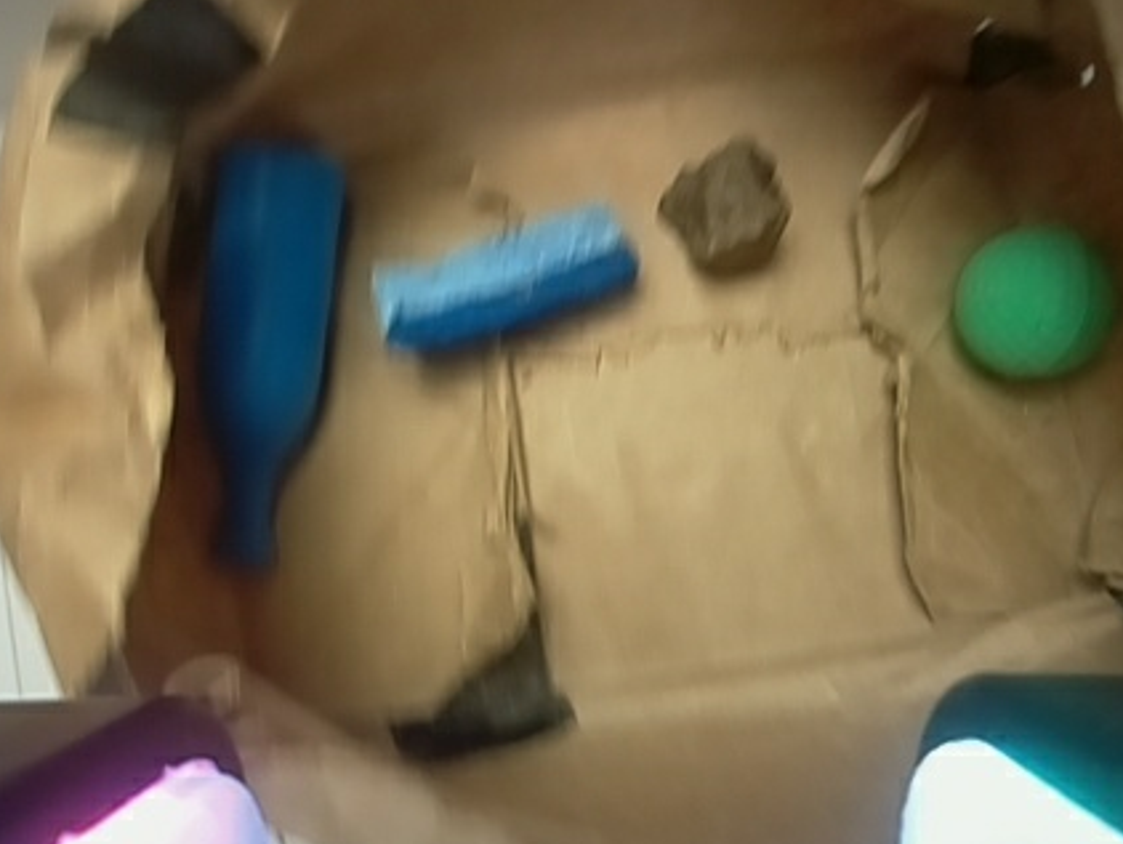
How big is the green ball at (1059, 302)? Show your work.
Actual size ≈ 3.8 cm
Opposite edges: (956, 302), (1116, 302)
Size in the image = 1116 - 956 = 160 px
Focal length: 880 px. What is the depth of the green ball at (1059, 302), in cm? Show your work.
Distance from the camera = focal length * actual size / size in the image = 880 * 3.8 / 160 = 20.9 cm
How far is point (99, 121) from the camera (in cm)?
15.1
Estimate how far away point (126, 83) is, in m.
0.153
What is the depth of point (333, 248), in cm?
24.3
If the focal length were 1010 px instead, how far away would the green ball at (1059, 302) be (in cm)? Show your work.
Distance from the camera = focal length * actual size / size in the image = 1010 * 3.8 / 160 = 24.0 cm
